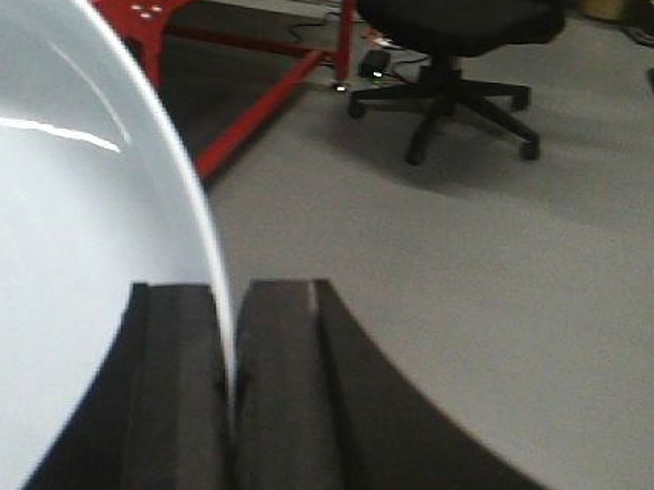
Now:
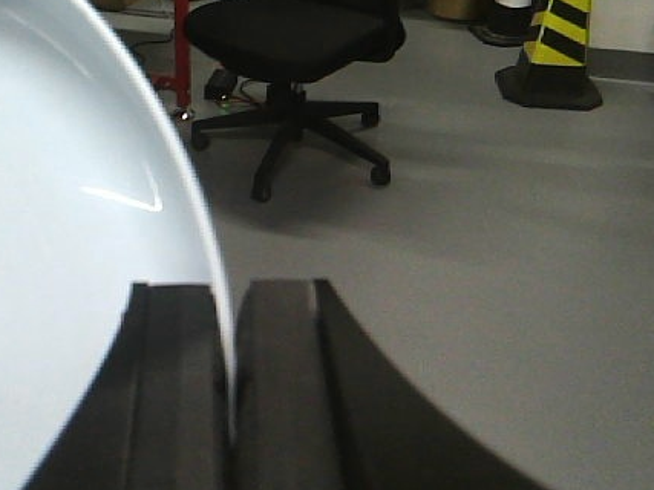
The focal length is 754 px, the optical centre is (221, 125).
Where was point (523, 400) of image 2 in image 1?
out of view
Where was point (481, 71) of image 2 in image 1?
[632, 68]
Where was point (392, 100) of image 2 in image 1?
[542, 88]
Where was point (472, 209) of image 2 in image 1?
[620, 189]
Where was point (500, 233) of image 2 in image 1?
[647, 212]
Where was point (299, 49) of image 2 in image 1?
[465, 27]
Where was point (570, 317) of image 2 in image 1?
out of view
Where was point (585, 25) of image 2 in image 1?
out of view
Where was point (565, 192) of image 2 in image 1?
out of view
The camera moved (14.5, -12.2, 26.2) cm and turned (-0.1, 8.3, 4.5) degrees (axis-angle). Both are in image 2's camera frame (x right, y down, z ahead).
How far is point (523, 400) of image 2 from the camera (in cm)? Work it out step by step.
Same point in image 1: out of view, so can't triangulate
Estimated depth ≈ 146.6 cm
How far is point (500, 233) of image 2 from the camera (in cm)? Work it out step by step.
Same point in image 1: (647, 212)
Lens distortion: small
Without the rotation = (647, 212) rotated by (0.1, -8.3, -4.5) degrees = (518, 178)
Parallax in y = 178 − 233 = -55 px
Pixels from centre = 178 − 125 = 53 px
Depth = (focal length × move down − pixels from centre × move ahead) / parallax = (754 × (-12.2) − 53 × 26.2) / (-55) = (-9198.8 − 1388.6) / (-55) = -10587.4 / (-55) = 192.5 cm
